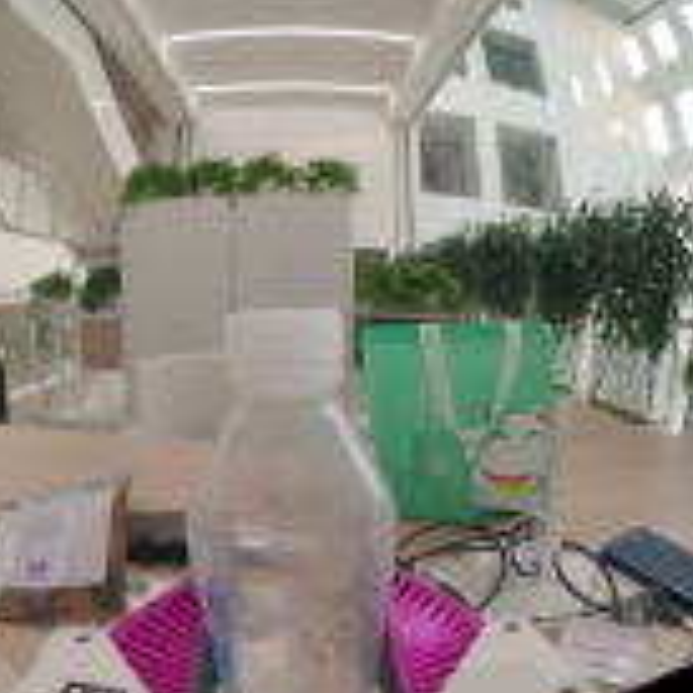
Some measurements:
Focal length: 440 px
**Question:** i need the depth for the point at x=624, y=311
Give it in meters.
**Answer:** 2.67 meters.

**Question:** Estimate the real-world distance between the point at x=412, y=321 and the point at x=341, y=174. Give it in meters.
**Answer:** 1.15 meters.

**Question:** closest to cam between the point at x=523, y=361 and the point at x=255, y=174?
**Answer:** The point at x=523, y=361.

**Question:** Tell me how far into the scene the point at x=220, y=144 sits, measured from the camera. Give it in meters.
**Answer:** 6.88 meters.

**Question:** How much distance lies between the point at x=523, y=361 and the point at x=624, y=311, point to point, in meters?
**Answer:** 2.80 meters.

